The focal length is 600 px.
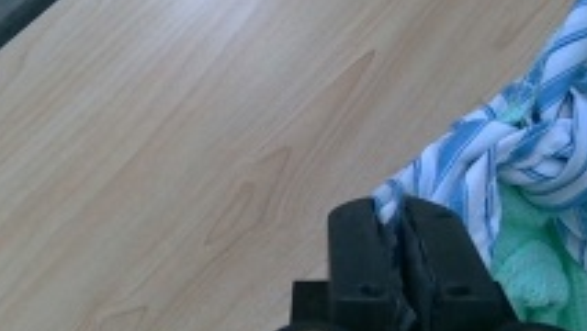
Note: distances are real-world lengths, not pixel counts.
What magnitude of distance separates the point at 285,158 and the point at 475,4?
0.442ft

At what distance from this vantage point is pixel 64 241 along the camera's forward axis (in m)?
0.281

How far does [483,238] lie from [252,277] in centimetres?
17.4

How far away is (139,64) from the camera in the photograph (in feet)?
1.097

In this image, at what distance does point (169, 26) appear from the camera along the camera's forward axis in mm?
347

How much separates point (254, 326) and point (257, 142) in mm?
93

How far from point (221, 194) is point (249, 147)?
28mm

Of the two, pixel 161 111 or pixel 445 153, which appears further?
pixel 161 111

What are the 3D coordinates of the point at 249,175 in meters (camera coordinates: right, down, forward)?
(-0.020, 0.005, 0.285)

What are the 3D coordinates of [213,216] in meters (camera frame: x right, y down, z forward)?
(-0.036, 0.024, 0.276)

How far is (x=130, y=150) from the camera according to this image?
0.999ft

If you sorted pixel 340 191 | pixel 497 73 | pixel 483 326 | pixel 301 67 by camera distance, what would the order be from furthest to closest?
pixel 301 67 → pixel 497 73 → pixel 340 191 → pixel 483 326

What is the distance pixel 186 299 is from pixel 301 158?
8.4 cm

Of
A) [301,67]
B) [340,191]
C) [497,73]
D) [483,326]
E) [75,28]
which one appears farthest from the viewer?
[75,28]

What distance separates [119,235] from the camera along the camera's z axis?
279mm

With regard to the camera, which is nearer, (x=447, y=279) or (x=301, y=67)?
(x=447, y=279)

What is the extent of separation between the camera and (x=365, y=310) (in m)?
0.074

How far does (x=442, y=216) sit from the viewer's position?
0.290ft

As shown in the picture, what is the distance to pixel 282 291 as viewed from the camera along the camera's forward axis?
25.1 cm

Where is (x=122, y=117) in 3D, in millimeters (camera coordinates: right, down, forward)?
(-88, -24, 317)

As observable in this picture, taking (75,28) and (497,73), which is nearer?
(497,73)

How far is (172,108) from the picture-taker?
12.37 inches

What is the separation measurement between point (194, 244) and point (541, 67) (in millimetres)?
193
